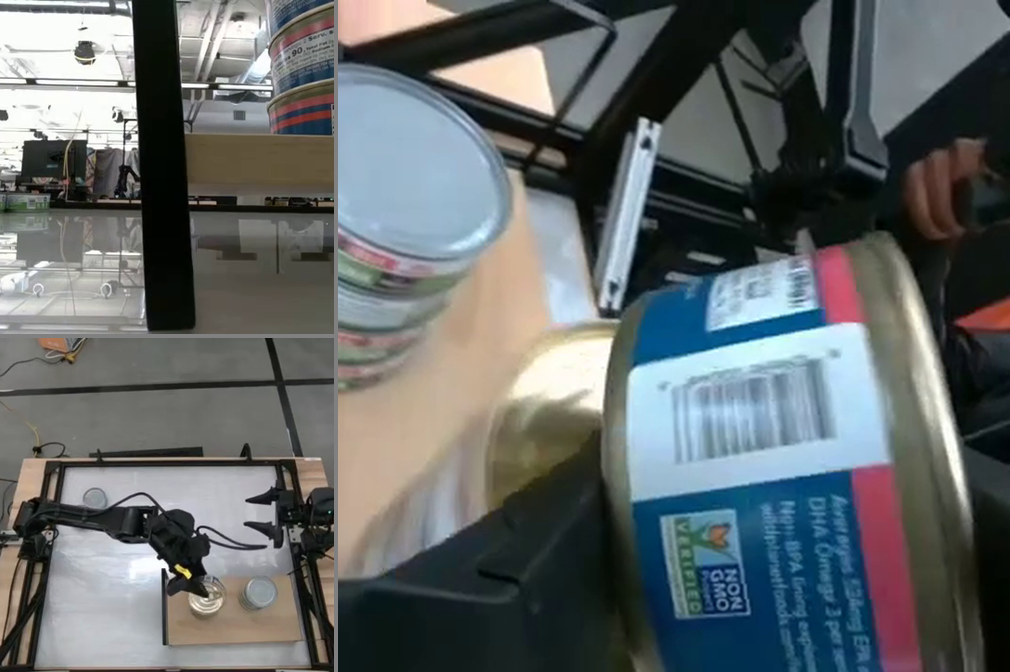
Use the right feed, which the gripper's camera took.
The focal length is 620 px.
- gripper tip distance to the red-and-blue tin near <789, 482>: 1.4 inches
